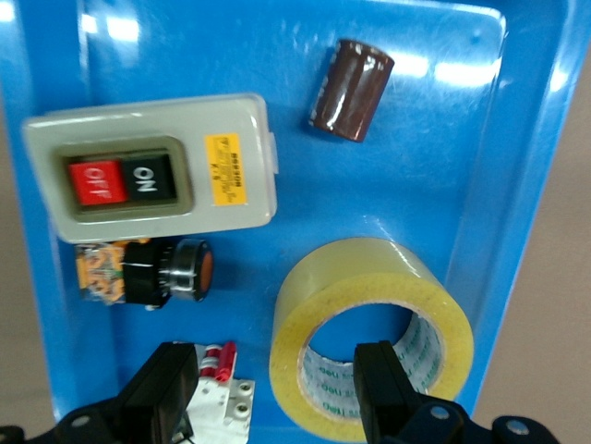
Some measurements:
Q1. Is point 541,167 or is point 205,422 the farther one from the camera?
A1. Probably point 205,422.

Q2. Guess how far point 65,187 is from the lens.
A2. Approximately 15.0 centimetres.

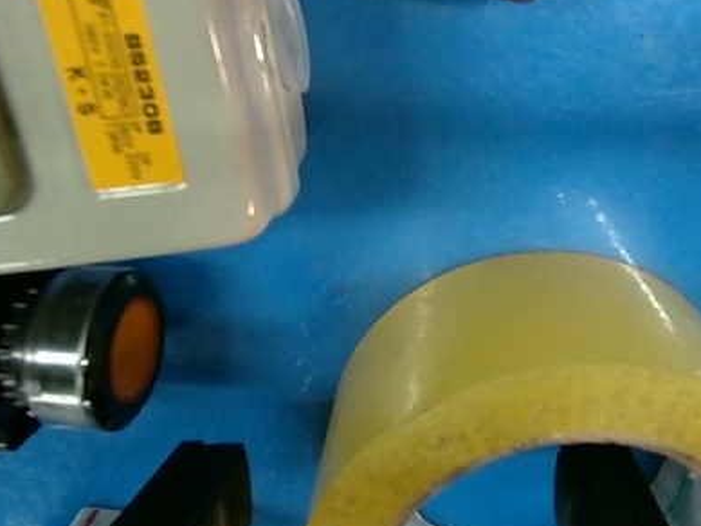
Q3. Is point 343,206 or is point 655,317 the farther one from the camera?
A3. Probably point 343,206.

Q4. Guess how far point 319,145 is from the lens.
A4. Approximately 15.6 centimetres.

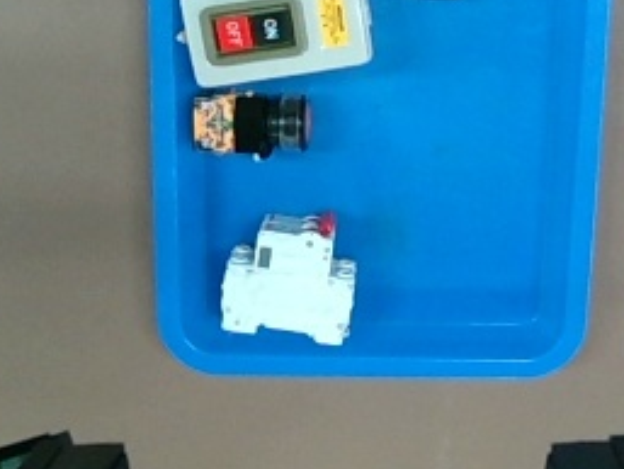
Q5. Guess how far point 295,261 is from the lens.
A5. Approximately 56.8 centimetres.

